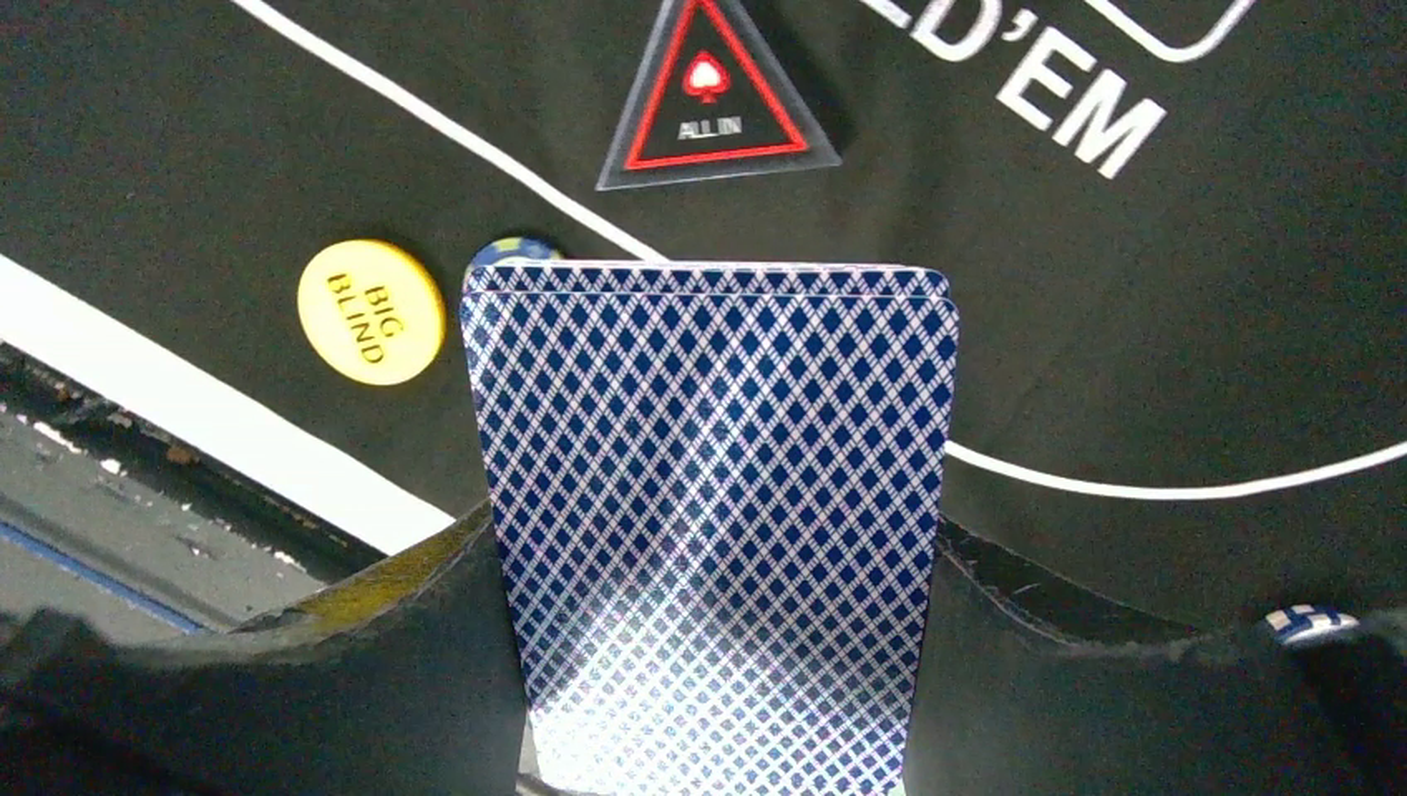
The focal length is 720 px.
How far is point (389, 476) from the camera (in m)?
0.274
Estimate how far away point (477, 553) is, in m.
0.100
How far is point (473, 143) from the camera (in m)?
0.223
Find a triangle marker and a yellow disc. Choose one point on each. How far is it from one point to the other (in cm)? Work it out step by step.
Triangle marker: at (714, 92), depth: about 20.1 cm
Yellow disc: at (370, 310), depth: about 24.3 cm
Offset across the image: about 13.0 cm
Depth offset = 24.3 - 20.1 = 4.2 cm
Total distance = sqrt(offset across the image^2 + depth offset^2) = sqrt(13.0^2 + 4.2^2) = 13.7 cm
